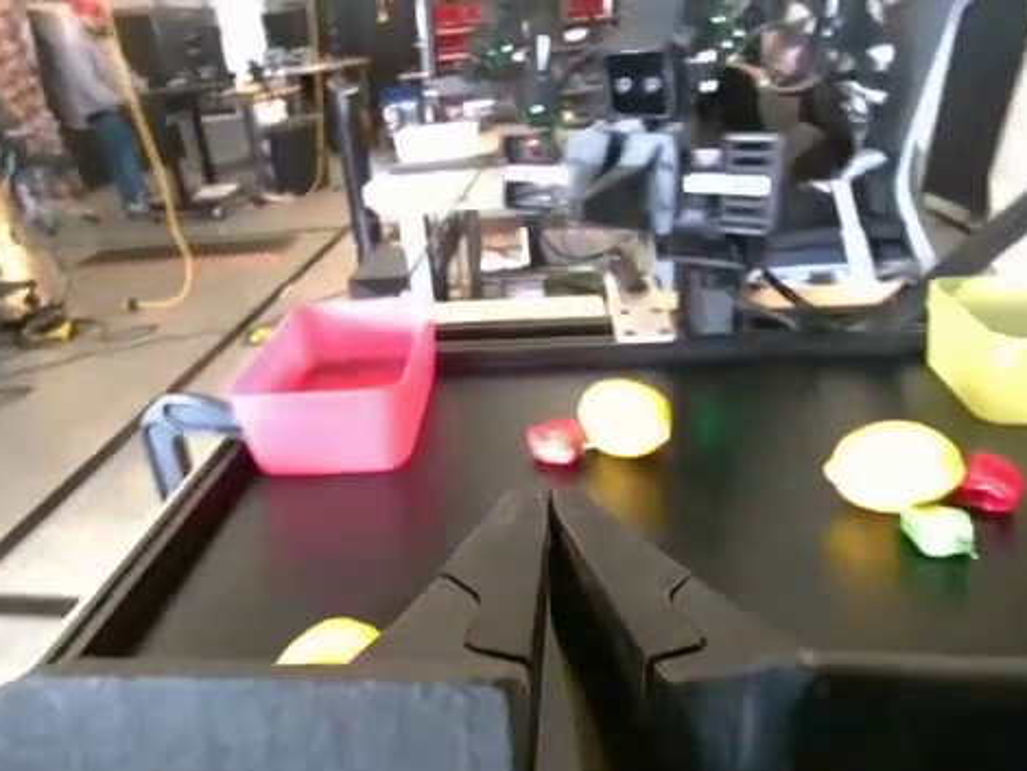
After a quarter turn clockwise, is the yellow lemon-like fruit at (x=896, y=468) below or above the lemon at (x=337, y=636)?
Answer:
Below
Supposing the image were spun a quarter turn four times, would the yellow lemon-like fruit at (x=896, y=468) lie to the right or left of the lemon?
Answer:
Right
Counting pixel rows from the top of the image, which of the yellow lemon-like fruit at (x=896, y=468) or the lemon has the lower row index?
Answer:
The yellow lemon-like fruit
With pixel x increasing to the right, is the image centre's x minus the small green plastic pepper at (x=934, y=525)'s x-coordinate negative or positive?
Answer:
Negative
